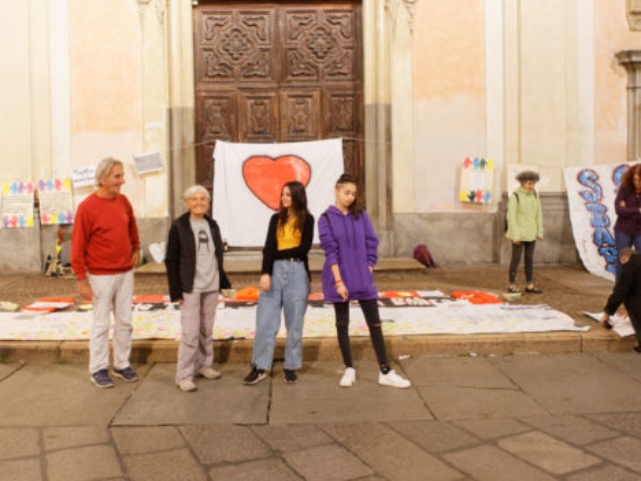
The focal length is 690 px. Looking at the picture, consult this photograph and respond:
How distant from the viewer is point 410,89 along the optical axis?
11.6m

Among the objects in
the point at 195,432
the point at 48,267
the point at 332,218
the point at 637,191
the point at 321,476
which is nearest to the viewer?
the point at 321,476

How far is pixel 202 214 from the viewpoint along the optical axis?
534 cm

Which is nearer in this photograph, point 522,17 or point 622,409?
point 622,409

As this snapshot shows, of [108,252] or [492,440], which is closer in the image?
[492,440]

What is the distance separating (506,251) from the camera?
11.5 meters

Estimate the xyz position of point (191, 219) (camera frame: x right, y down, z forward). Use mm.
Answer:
(-999, -159, 5301)

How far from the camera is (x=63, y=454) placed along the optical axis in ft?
12.8

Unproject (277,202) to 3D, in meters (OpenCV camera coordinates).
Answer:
(-0.61, -0.55, 9.79)

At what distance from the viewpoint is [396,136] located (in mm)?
11608

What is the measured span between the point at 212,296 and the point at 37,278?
6265 millimetres

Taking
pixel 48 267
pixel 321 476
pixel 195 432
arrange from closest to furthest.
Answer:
pixel 321 476 < pixel 195 432 < pixel 48 267

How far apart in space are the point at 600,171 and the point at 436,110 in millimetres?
2938

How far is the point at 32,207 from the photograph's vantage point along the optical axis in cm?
1134

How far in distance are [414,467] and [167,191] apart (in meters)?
8.75

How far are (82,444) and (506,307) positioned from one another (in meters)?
4.94

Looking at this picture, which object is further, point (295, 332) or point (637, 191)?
point (637, 191)

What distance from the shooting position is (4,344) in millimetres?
6056

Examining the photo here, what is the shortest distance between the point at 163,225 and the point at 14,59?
12.0ft

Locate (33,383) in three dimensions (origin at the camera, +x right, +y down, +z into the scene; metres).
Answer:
(-2.25, 1.12, 5.38)

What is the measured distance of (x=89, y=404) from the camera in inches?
191

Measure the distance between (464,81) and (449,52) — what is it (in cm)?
55

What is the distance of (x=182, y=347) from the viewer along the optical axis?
17.1 feet
